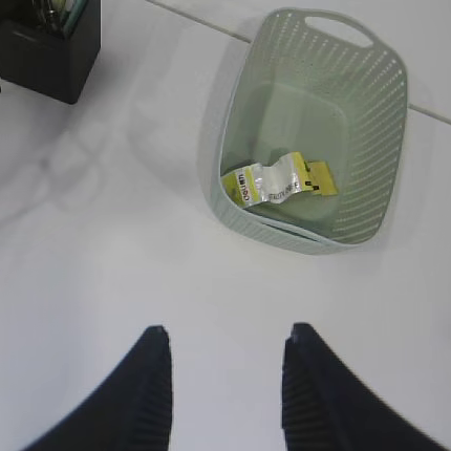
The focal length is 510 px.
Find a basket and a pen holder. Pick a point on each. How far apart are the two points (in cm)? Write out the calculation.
Basket: at (325, 97), depth ≈ 55.0 cm
Pen holder: at (41, 62), depth ≈ 43.6 cm
Offset across the image ≈ 26.0 cm
Depth offset = 55.0 − 43.6 = 11.4 cm
Total distance = √(offset across the image² + depth offset²) = √(26.0² + 11.4²) = 28.4 cm
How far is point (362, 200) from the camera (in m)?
0.481
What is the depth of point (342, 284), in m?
0.503
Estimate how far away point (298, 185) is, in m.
0.473
